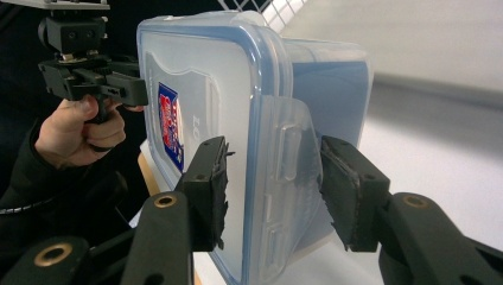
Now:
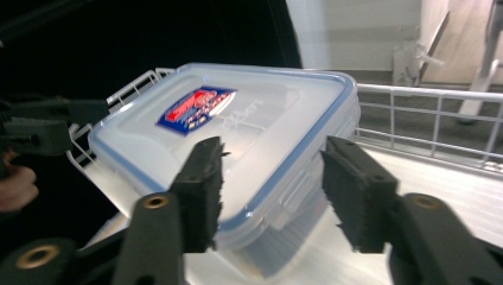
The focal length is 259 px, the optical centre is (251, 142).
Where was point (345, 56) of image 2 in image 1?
out of view
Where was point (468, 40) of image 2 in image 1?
out of view
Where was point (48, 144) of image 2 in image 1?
moved
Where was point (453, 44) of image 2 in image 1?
out of view
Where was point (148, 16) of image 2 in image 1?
out of view
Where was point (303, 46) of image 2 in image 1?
out of view
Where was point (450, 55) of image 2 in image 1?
out of view
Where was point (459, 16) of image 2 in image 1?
out of view
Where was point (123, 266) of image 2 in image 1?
on the gripper
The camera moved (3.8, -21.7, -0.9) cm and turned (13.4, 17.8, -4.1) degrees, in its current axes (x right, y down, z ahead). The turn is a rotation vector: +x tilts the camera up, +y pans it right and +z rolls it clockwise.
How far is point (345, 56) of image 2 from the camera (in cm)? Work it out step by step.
In image 1: out of view, so can't triangulate
Depth ≈ 159.9 cm
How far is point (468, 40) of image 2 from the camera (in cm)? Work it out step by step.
In image 1: out of view, so can't triangulate
Depth ≈ 155.4 cm
